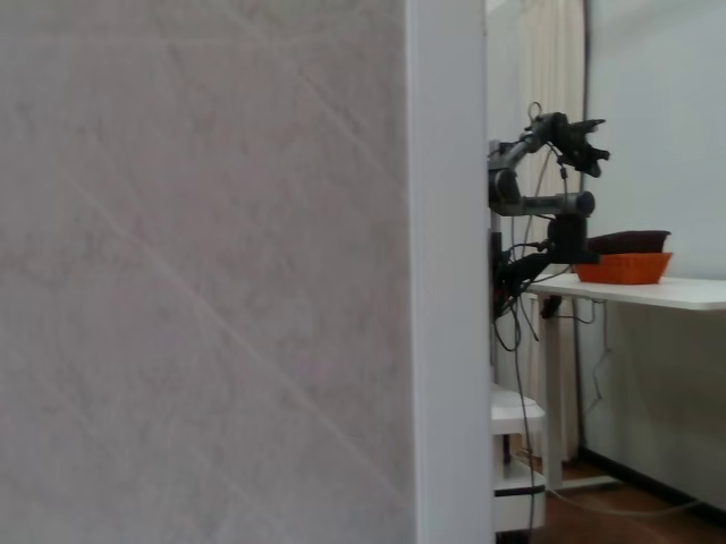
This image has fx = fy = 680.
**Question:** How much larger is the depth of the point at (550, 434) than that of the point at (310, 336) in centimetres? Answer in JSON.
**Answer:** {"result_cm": 148.7}

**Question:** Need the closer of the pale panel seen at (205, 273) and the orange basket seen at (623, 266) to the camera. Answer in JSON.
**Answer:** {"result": "pale panel"}

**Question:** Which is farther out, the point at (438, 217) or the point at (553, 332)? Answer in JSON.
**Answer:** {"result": "point at (553, 332)"}

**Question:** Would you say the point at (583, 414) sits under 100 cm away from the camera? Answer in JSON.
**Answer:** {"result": false}

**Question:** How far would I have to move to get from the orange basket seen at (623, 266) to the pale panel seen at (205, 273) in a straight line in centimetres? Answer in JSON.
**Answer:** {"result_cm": 137.0}

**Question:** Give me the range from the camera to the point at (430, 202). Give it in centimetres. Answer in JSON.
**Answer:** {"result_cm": 46.2}

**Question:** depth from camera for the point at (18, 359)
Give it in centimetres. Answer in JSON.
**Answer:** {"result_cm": 42.5}

